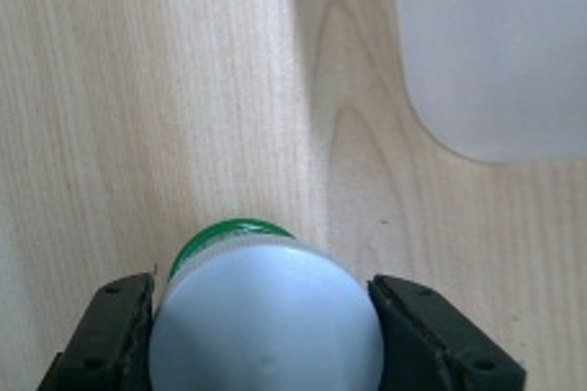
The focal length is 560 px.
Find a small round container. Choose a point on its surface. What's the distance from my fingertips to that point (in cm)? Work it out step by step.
Where the fingertips would meet: pixel (257, 315), depth ~ 11.2 cm
Small round container: pixel (263, 343), depth ~ 8.9 cm
Forward = object depth - fingertip depth = 8.9 - 11.2 = -2.3 cm
Right of the fingertips ~ -0.1 cm
Down from the fingertips ~ 0.3 cm
Distance = sqrt(forward**2 + right**2 + down**2) = sqrt((-2.3)**2 + (-0.1)**2 + 0.3**2) = 2.3 cm
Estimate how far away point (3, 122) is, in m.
0.157
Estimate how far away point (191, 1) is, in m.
0.152
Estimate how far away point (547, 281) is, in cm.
16.5
